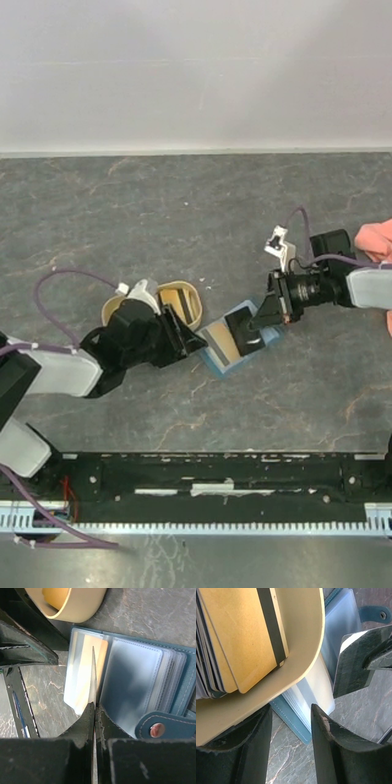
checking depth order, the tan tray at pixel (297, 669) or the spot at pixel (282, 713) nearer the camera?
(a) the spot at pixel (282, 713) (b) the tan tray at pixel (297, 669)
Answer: (b)
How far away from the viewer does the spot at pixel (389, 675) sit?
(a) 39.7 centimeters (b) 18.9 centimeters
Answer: (a)
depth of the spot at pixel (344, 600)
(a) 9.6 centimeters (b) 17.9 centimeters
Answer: (b)
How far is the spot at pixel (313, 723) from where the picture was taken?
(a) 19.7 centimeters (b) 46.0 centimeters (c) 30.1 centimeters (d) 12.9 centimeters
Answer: (d)
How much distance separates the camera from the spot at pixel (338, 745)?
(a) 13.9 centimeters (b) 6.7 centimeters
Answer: (b)
